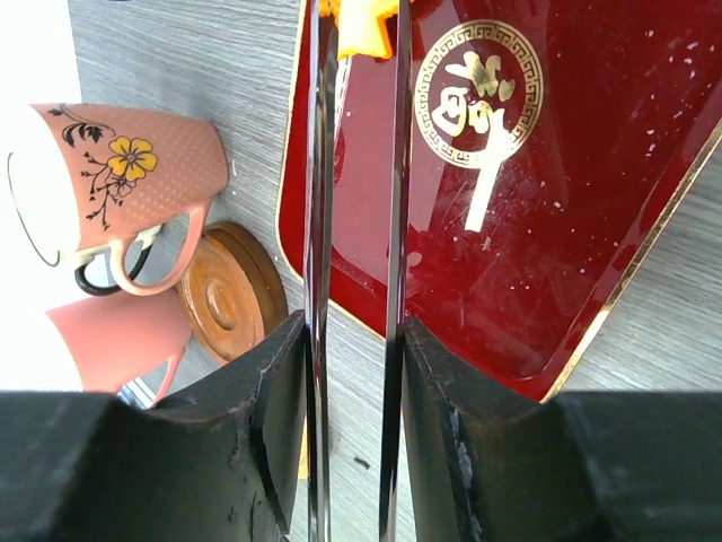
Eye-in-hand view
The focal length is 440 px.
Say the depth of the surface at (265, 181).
0.277 m
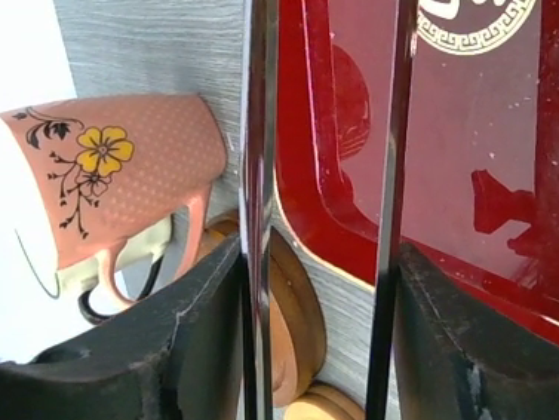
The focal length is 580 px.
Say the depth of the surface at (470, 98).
0.180 m
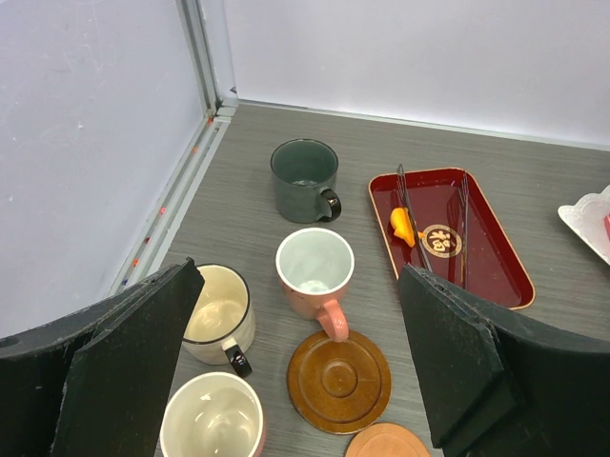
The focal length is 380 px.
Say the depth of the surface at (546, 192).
0.576 m
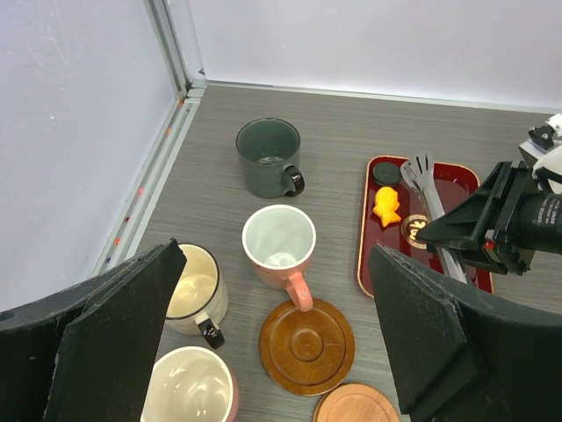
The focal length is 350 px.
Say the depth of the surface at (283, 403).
0.380 m
